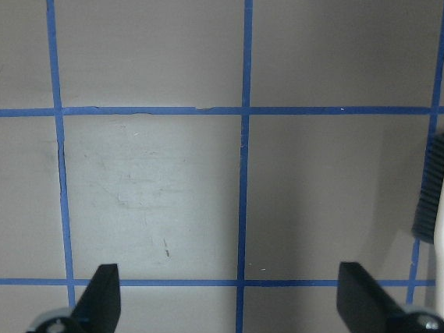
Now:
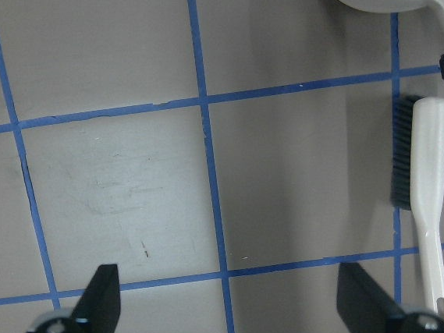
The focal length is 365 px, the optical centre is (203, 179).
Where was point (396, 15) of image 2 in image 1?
[443, 54]
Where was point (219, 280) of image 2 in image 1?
[234, 288]
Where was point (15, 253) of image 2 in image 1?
[39, 235]
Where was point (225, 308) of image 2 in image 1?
[237, 316]
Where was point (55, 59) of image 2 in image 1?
[107, 52]
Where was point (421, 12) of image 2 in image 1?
out of view
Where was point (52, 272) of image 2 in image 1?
[72, 259]
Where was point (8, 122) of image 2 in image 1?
[52, 106]
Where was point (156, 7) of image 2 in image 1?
[213, 14]
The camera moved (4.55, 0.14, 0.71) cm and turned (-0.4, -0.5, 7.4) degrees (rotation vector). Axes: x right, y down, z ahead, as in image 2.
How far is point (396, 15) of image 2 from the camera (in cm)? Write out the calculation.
In image 1: (443, 54)
Lens distortion: small
With the camera's turn undone = (443, 54) rotated by (0.4, 0.5, -7.4) degrees = (430, 20)
Disparity in x = 430 - 396 = 34 px
Pixels from centre = 430 - 203 = 227 px
Depth = (focal length * move right - pixels from centre * move ahead) / disparity = (365 * 4.55 - 227 * 0.71) / 34 = (1660.75 - 161.17) / 34 = 1499.58 / 34 = 44.1 cm
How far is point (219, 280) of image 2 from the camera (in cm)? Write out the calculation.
In image 1: (234, 288)
Lens distortion: small
With the camera's turn undone = (234, 288) rotated by (0.4, 0.5, -7.4) degrees = (251, 280)
Disparity in x = 251 - 219 = 32 px
Pixels from centre = 251 - 203 = 48 px
Depth = (focal length * move right - pixels from centre * move ahead) / disparity = (365 * 4.55 - 48 * 0.71) / 32 = (1660.75 - 34.08) / 32 = 1626.67 / 32 = 50.8 cm
